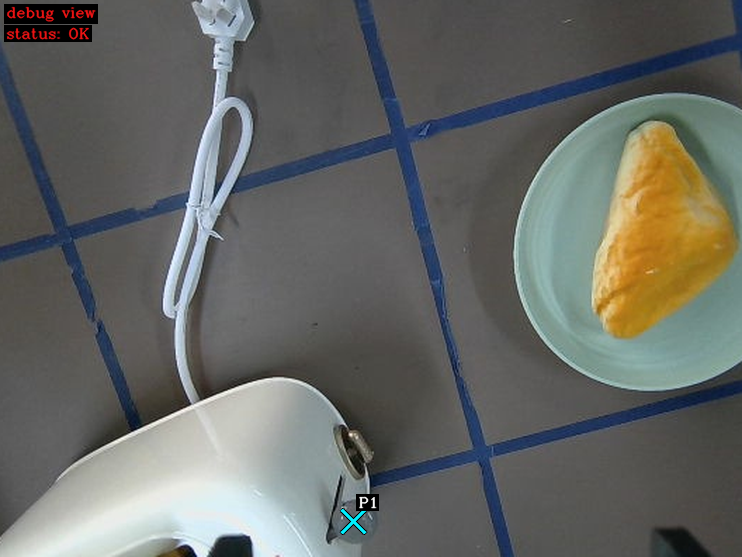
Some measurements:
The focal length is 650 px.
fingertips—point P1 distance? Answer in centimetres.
~20.1 cm
